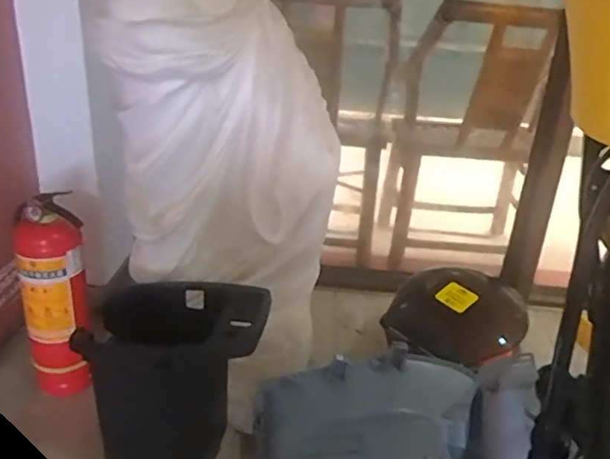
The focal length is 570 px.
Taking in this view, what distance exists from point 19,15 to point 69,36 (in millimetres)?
145

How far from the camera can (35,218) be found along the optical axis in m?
1.087

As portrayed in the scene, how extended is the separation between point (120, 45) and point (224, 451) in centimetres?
75.8

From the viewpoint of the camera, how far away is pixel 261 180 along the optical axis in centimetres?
112.2

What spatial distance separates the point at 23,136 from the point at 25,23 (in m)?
0.262

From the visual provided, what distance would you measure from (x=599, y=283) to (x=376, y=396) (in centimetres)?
78.7

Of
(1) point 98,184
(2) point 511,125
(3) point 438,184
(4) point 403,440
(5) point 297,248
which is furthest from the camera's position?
(3) point 438,184

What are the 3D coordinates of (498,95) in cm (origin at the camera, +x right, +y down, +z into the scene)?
(59.2, -40.8, 174.2)

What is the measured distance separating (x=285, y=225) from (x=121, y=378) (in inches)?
16.38

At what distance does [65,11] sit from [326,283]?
0.992m

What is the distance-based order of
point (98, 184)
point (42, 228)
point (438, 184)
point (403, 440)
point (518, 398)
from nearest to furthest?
point (518, 398) → point (403, 440) → point (42, 228) → point (98, 184) → point (438, 184)

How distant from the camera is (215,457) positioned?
109.2cm

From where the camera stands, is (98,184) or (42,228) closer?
(42,228)

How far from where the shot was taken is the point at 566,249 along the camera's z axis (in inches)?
68.09

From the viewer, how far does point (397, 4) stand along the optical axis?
1.513 meters

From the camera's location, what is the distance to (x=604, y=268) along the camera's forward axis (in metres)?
0.368

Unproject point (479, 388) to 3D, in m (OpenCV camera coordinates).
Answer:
(0.190, 0.173, 0.622)

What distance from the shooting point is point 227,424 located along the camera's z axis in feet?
3.731

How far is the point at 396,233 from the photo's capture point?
184.9 centimetres

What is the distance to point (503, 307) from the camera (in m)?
1.385

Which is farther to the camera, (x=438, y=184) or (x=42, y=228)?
(x=438, y=184)

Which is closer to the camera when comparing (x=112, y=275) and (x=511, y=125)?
(x=112, y=275)

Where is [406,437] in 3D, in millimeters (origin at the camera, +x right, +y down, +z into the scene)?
(176, 363, 995)
